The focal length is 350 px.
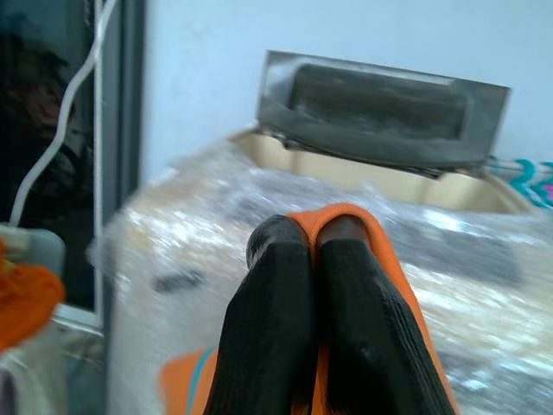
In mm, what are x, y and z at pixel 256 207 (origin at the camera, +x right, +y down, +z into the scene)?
(-20, 4, 338)

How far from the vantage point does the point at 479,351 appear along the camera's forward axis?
26.4cm

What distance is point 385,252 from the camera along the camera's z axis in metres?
0.090

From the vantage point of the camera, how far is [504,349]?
26.2 centimetres

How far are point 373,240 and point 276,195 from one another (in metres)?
0.262

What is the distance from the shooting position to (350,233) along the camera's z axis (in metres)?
0.085

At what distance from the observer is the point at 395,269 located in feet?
0.284

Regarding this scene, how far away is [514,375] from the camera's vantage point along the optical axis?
26.0 centimetres

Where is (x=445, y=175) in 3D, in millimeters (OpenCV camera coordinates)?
(248, -40, 513)

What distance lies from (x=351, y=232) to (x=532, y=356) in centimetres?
26.6

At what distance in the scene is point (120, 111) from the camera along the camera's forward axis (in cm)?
79.8

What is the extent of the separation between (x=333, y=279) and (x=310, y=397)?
0.022 m

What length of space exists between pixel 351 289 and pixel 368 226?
3.3cm

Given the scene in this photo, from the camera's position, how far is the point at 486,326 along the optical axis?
26.8cm

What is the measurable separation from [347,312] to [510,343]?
0.895ft

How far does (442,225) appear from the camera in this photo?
0.330 m

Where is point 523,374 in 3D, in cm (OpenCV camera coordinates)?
(18.3, 12.7, 26.0)

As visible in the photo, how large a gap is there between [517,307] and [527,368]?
0.044 metres
